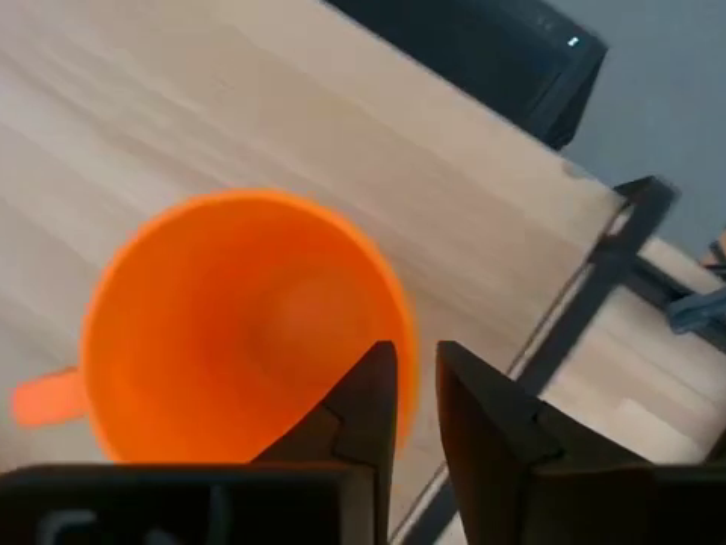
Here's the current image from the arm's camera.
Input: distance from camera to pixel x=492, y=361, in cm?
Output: 21.1cm
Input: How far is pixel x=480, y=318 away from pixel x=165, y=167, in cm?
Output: 15.4cm
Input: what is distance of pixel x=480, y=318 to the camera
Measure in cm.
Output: 21.1cm
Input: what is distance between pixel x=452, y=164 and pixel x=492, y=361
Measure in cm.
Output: 8.6cm
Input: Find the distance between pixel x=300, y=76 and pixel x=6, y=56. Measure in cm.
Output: 13.6cm
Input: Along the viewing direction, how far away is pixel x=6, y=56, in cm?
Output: 22.8cm
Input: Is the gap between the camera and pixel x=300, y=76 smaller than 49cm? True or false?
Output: true
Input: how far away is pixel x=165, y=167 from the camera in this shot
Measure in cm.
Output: 22.2cm
